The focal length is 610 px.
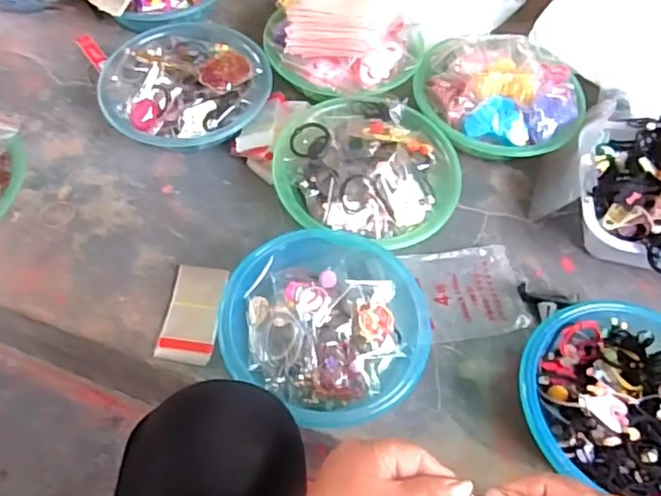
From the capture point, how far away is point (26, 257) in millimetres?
744

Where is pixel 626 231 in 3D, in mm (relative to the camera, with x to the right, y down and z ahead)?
(352, -22, 746)

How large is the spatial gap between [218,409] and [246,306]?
0.252m

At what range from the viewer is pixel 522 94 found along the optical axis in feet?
2.683

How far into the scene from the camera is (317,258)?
719mm

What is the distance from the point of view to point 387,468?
14.58 inches

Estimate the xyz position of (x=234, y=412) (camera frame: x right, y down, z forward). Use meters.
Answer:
(-0.068, 0.113, 0.426)

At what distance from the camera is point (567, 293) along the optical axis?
782 millimetres

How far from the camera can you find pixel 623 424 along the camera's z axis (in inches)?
24.73

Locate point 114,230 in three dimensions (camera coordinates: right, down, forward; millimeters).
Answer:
(-285, -25, 780)

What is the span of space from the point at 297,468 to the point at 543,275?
47.4 cm

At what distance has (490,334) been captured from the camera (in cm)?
74.9

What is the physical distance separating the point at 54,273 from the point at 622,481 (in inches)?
26.19

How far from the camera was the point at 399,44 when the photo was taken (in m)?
0.901

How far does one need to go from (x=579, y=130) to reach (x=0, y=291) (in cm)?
77.9

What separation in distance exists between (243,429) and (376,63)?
0.579 metres

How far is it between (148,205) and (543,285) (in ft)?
1.727

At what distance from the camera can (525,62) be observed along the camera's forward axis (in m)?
0.876
